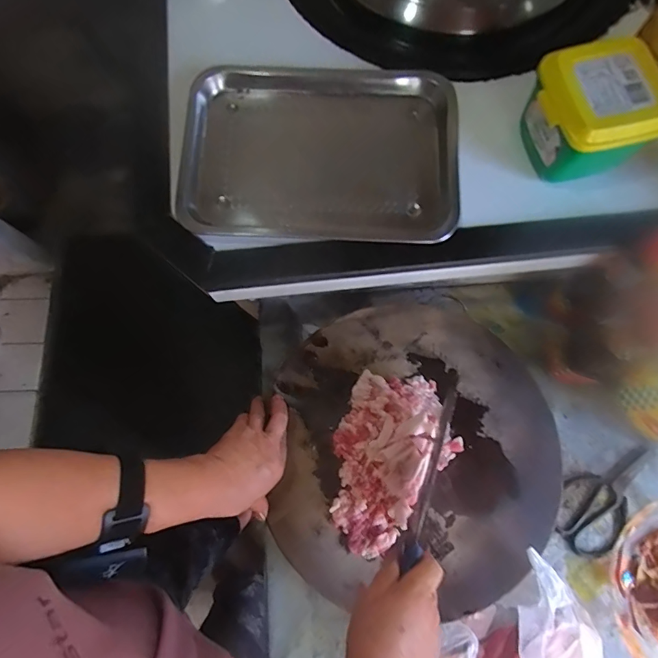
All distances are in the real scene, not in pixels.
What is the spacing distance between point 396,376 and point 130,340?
984 mm

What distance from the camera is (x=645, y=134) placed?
42.5 cm

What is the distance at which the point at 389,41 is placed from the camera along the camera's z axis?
600 mm

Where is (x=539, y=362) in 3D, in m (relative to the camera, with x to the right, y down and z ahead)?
(0.307, 0.049, 0.626)

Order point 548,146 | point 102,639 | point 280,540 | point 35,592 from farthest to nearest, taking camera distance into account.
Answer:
point 280,540, point 548,146, point 102,639, point 35,592

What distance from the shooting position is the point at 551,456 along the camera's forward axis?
529mm

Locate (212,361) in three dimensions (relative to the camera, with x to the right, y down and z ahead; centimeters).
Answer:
(-37.2, 10.3, 137.4)

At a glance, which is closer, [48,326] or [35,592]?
[35,592]

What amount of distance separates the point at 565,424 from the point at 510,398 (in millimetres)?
112

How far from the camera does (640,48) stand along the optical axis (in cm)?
43.5

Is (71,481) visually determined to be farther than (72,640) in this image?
Yes

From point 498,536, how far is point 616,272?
1.212ft

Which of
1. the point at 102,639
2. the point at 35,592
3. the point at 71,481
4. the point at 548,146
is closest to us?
the point at 35,592

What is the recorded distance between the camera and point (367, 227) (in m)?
0.50

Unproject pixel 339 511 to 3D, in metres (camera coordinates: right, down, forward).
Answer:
(0.013, 0.216, 0.509)

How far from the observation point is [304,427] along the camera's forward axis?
0.54 meters

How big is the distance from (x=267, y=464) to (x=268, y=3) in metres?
0.60

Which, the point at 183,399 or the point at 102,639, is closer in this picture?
the point at 102,639

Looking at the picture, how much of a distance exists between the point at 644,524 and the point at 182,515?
0.57 m

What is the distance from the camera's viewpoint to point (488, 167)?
52.9cm

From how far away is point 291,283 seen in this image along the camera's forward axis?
495 mm

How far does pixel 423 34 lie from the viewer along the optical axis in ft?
1.94

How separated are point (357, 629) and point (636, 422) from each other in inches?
17.05
